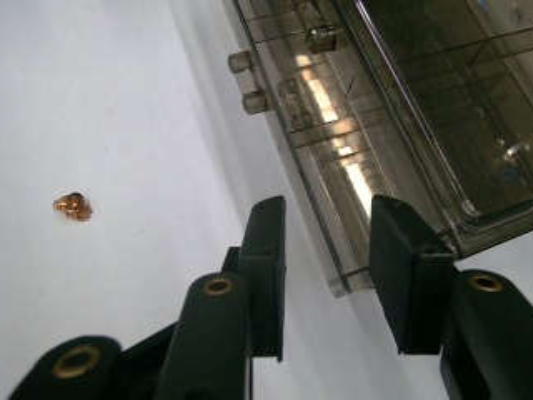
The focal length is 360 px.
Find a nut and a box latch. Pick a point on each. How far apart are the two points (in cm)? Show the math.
Nut: pixel (74, 205), depth ≈ 20.3 cm
Box latch: pixel (249, 82), depth ≈ 18.3 cm
Offset across the image ≈ 11.9 cm
Depth offset = 20.3 - 18.3 = 2.0 cm
Total distance = √(offset across the image² + depth offset²) = √(11.9² + 2.0²) = 12.1 cm
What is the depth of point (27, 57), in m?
0.237
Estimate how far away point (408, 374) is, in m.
0.195
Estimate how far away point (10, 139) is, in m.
0.219
